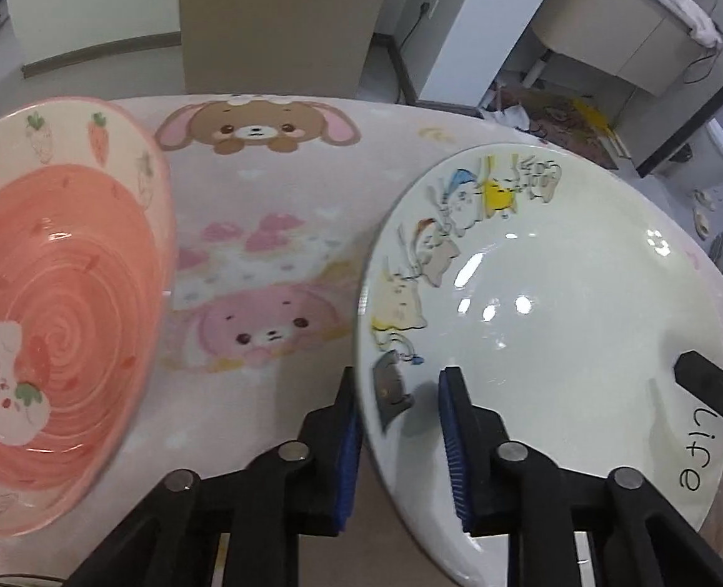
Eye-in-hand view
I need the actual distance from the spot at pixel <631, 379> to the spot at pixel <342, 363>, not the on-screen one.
The distance from the spot at pixel <631, 379> to the spot at pixel <342, 363> is 147 mm.
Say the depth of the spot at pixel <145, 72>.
Measured from the camera, the spot at pixel <145, 72> is 1088 mm away.
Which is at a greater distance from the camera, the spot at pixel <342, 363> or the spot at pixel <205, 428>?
Between the spot at pixel <342, 363> and the spot at pixel <205, 428>, the one lying at greater depth is the spot at pixel <342, 363>.
